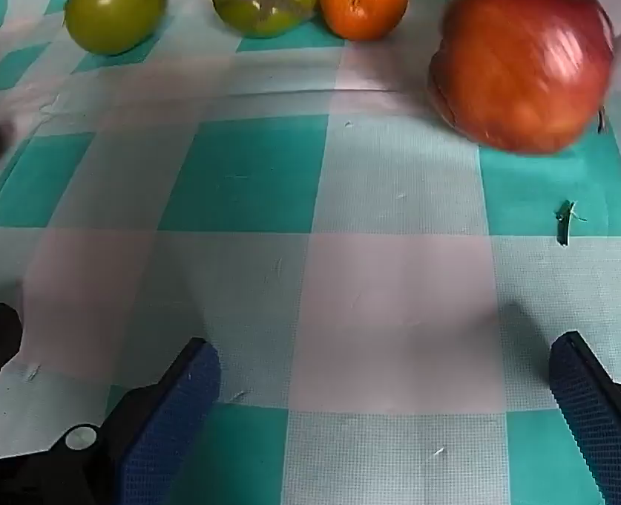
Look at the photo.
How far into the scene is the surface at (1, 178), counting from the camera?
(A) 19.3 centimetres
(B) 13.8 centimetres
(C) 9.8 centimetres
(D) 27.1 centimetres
(A)
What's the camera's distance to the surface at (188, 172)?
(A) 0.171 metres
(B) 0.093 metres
(A)
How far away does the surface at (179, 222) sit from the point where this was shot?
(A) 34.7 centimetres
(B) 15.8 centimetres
(B)
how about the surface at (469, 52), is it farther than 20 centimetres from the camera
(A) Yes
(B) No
(B)
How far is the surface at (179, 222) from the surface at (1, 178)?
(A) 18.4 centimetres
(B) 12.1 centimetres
(B)
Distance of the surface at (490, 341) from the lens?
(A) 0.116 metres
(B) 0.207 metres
(A)
